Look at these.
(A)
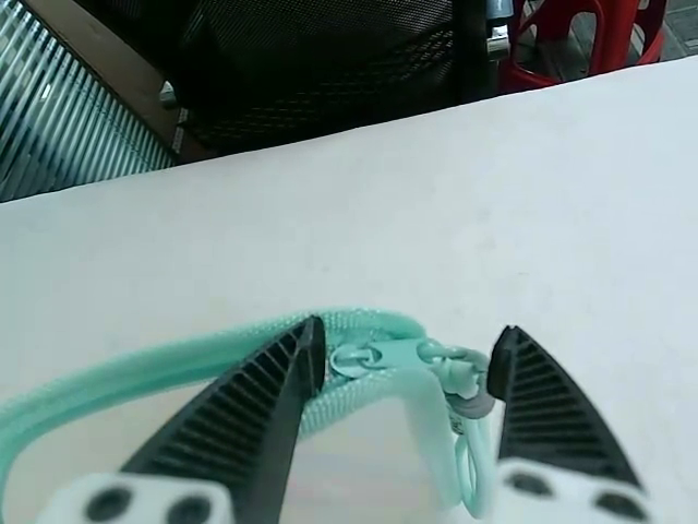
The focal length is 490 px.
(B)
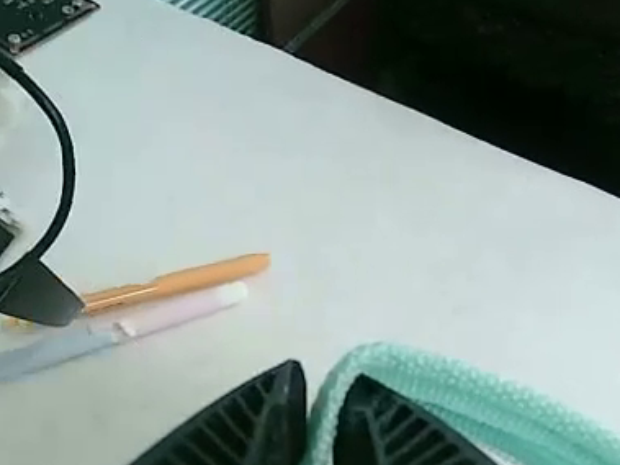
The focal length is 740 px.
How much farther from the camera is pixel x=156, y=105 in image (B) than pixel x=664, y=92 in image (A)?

11.8 centimetres.

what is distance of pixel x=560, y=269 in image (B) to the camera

41.2 centimetres.

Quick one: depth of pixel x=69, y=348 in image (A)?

34.8 centimetres.

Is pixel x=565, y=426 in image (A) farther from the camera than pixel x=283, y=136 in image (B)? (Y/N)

N.

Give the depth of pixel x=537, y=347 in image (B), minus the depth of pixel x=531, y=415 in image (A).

28.8 centimetres.

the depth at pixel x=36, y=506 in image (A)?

30.5 centimetres.

